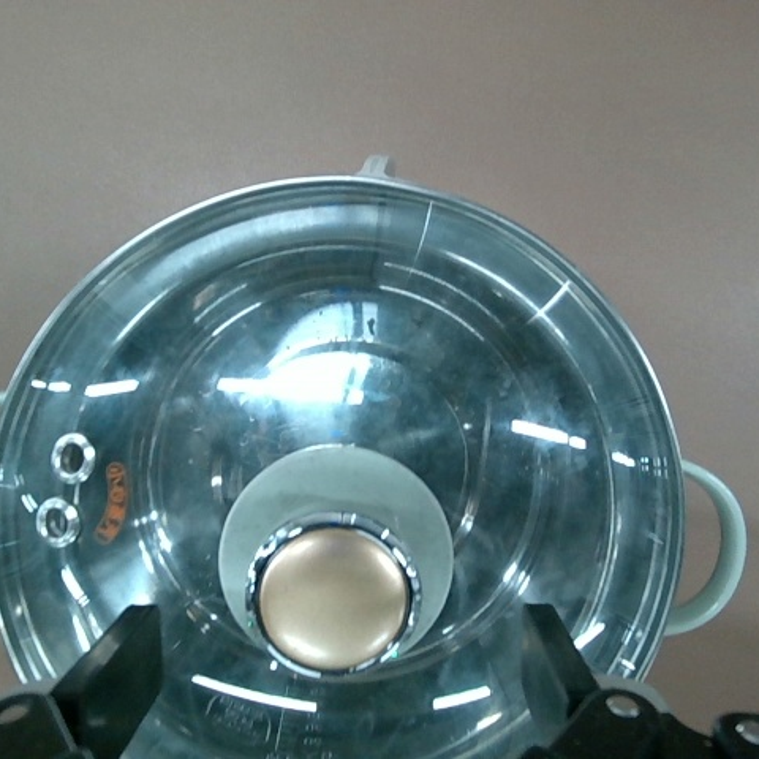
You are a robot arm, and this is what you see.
How far is the tan knob laterally from where the fingertips are (centimeters)? Answer: Left: 0.1 centimetres
How far off is the tan knob from whoever took this picture (centimeters)? Answer: Roughly 15.5 centimetres
Determine, in the wrist camera frame, whether the TCP must shift up or down to point straight at the tan knob. Answer: Up
